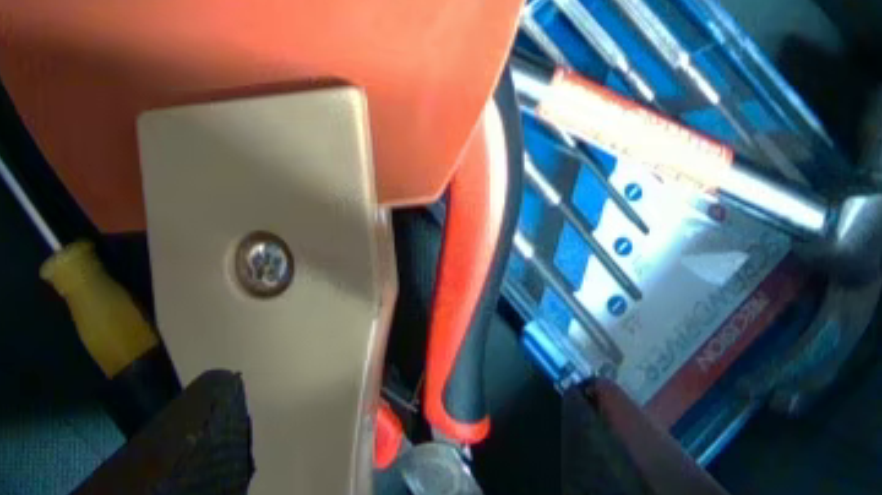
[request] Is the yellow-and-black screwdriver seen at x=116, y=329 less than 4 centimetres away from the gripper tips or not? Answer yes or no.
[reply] No
